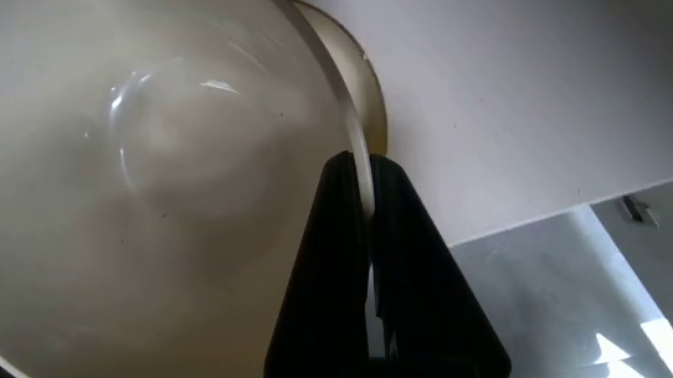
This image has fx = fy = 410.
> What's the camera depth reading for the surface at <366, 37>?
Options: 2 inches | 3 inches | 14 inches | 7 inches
7 inches
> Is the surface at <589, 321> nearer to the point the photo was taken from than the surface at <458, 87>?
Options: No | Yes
No
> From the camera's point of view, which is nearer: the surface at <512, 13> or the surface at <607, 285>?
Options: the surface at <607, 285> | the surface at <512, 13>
the surface at <512, 13>
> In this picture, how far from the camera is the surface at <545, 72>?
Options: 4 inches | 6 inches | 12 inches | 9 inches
6 inches
